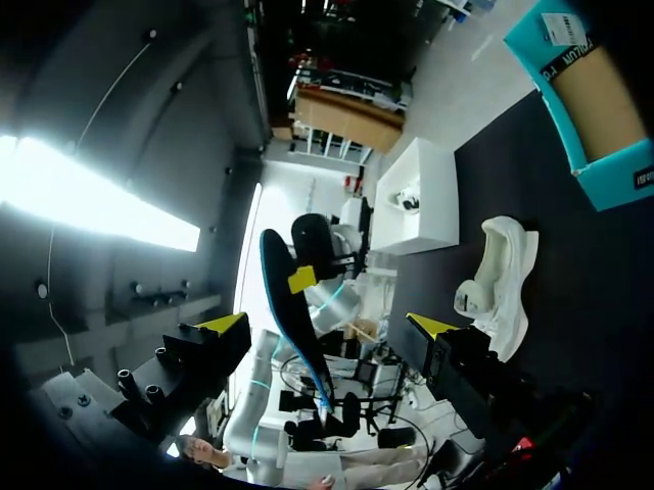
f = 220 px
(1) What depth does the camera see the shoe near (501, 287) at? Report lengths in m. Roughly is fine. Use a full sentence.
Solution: The distance from the camera to the shoe near (501, 287) comes out to 0.25 m.
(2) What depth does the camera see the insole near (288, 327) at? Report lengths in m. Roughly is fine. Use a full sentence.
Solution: The distance from the camera to the insole near (288, 327) comes out to 0.22 m.
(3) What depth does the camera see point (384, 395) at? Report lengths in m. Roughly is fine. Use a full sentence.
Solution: The distance from the camera to point (384, 395) comes out to 1.69 m.
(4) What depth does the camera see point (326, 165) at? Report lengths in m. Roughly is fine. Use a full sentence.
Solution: The distance from the camera to point (326, 165) comes out to 5.18 m.
